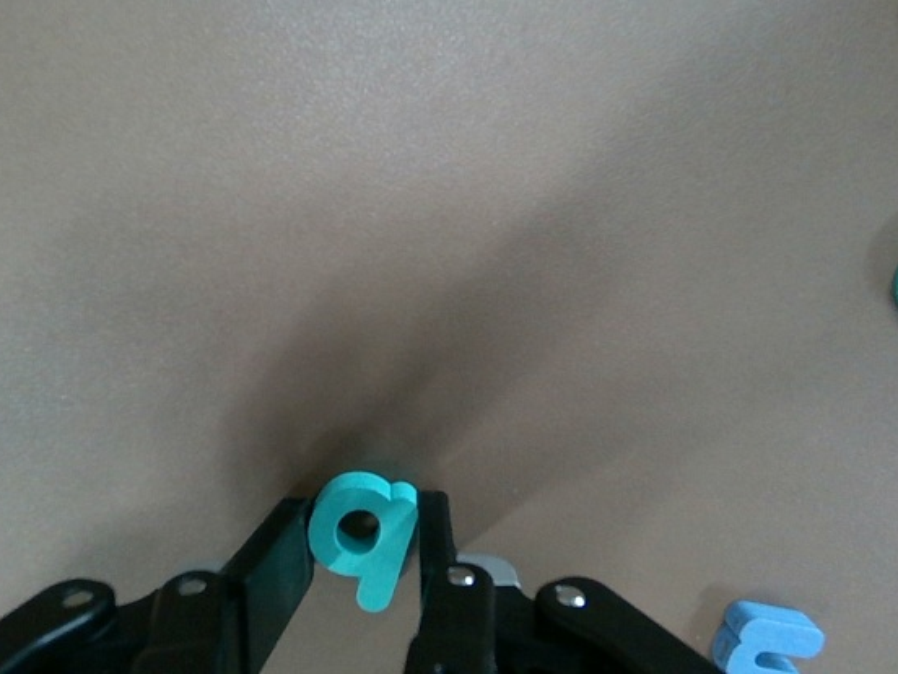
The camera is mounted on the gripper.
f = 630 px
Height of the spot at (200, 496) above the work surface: 0.0 inches.
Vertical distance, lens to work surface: 5.6 inches.
